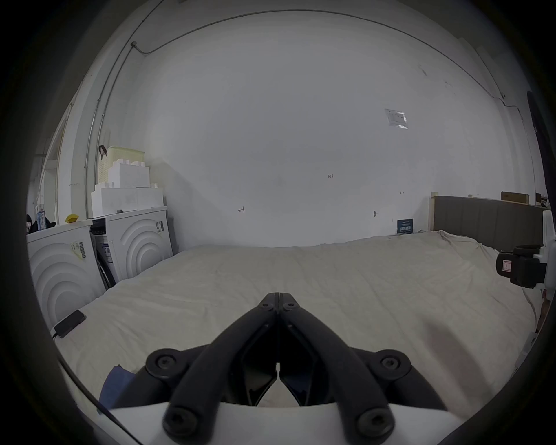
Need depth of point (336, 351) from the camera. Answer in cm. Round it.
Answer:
5 cm
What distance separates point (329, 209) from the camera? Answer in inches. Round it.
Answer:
44 in
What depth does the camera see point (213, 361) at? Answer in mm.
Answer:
45 mm
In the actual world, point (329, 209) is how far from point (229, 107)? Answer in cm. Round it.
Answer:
111 cm
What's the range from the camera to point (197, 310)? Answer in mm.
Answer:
423 mm
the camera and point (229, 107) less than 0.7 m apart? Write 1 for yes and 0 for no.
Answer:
0
